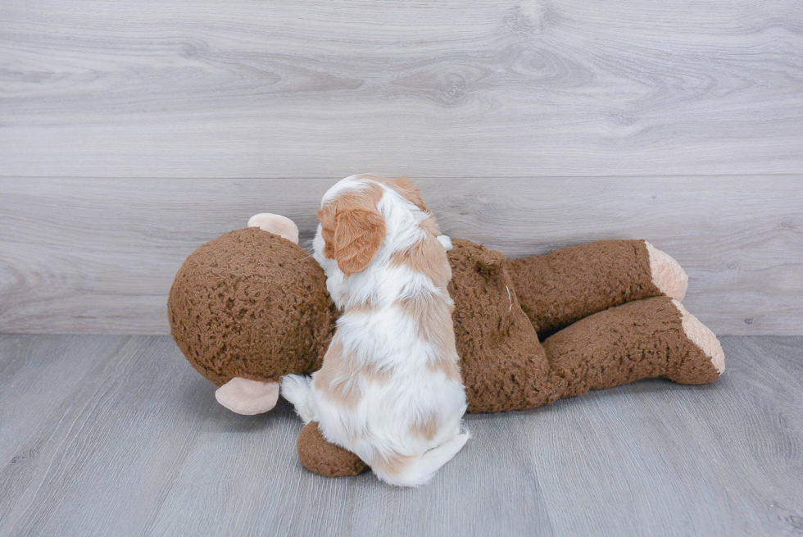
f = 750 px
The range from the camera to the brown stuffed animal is 677 millimeters.
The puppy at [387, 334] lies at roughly 595 millimeters from the camera.
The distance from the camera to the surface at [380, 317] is 601 millimeters.
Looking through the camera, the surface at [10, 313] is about 819 millimeters away.
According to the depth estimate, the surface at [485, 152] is 734 millimeters from the camera.
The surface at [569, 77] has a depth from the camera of 714 millimeters.
